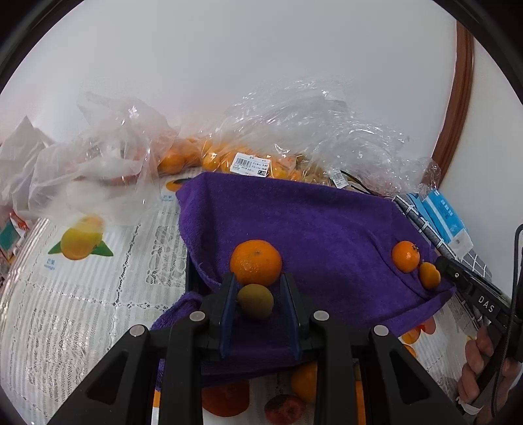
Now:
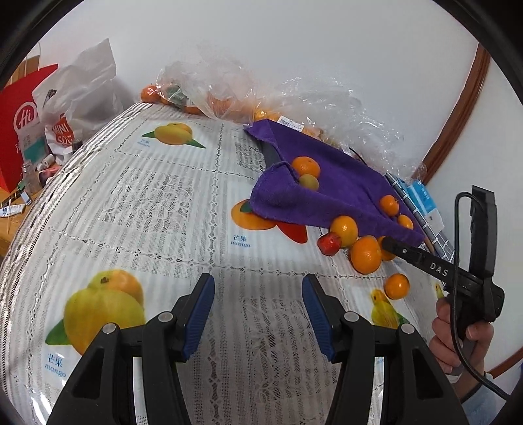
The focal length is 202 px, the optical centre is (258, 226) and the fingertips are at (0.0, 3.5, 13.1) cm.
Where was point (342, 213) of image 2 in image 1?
[304, 362]
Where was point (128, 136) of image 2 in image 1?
[37, 256]
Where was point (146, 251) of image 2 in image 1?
out of view
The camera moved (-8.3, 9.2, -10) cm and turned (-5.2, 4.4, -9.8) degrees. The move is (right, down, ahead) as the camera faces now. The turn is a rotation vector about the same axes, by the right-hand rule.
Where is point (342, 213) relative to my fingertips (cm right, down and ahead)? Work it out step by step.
In image 1: (304, 362)
Lens distortion: too large to triangulate
Estimated depth: about 21.3 cm
Right of the camera: about 9.4 cm
Down from the camera: about -1.4 cm
Offset = (right, down, depth) - fingertips = (9.4, -1.4, 21.3) - (0.0, 3.5, 13.1) = (9.4, -4.9, 8.2) cm
Between the fingers? no
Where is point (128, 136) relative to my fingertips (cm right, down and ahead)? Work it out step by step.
In image 1: (37, 256)
Lens distortion: too large to triangulate
Estimated depth: about 19.8 cm
Right of the camera: about -16.6 cm
Down from the camera: about -11.5 cm
Offset = (right, down, depth) - fingertips = (-16.6, -11.5, 19.8) - (0.0, 3.5, 13.1) = (-16.6, -15.0, 6.7) cm
Between the fingers? no
